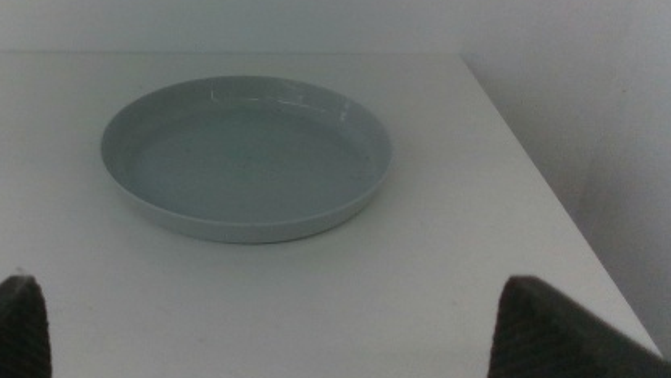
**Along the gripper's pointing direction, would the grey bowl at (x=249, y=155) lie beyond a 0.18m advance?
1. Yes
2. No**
1. Yes

